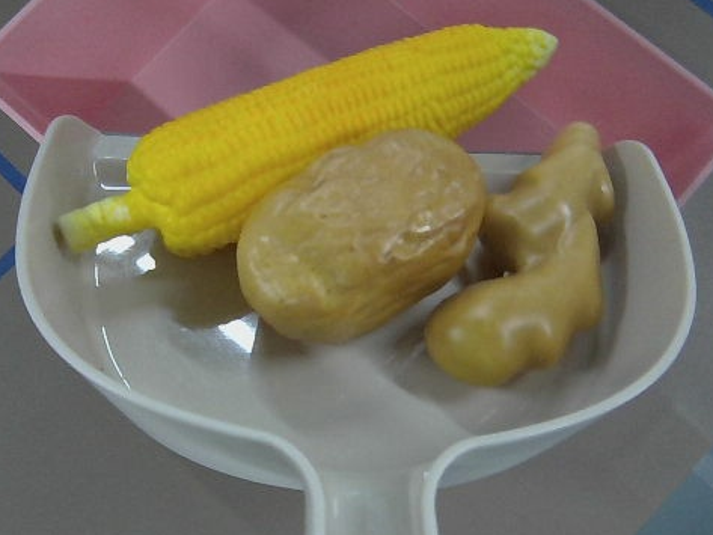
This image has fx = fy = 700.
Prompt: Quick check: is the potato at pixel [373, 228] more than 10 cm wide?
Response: No

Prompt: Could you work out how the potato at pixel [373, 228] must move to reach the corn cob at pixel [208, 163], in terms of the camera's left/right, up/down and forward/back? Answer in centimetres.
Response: 5.2 to the left, 2.3 up, 1.3 forward

